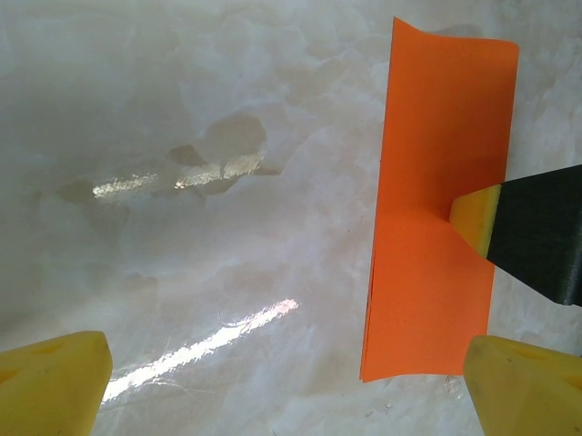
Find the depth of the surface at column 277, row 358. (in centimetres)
Around 15.7 cm.
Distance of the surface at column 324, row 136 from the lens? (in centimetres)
I'd estimate 16.1 cm.
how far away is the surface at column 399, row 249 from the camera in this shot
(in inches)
The depth is 7.8 in.
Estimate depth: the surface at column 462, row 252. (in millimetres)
I'd estimate 234 mm.
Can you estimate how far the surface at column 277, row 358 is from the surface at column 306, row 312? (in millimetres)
Best guess: 24 mm.
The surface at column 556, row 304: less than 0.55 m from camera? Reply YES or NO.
YES.
